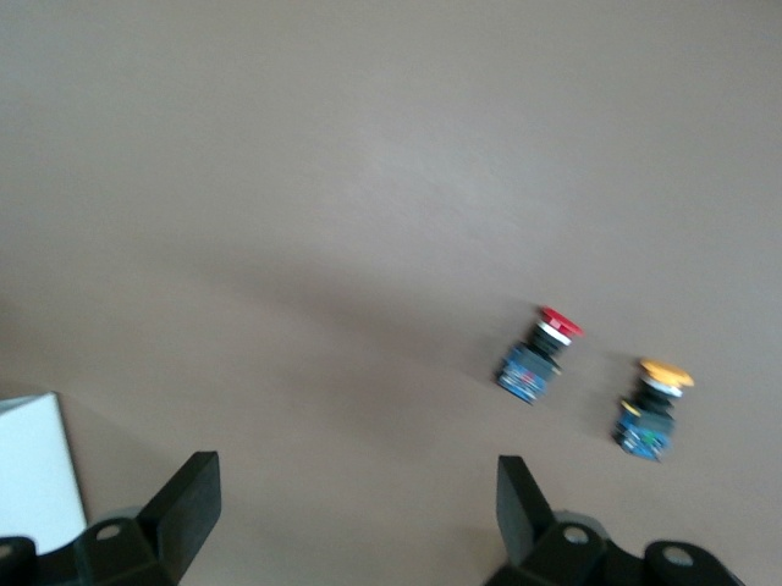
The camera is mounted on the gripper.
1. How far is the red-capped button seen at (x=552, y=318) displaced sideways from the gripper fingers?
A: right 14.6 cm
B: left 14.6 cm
A
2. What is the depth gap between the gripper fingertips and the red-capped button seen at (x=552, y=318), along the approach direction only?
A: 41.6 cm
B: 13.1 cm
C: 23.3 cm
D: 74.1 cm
C
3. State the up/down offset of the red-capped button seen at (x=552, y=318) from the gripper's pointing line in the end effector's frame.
up 1.3 cm
